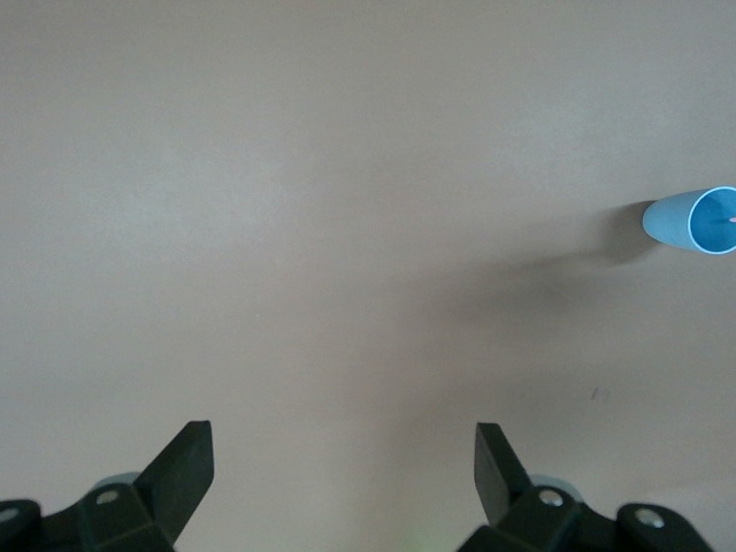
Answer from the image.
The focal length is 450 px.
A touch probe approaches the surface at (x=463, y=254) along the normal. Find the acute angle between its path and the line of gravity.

~0°

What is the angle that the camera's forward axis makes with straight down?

~8°

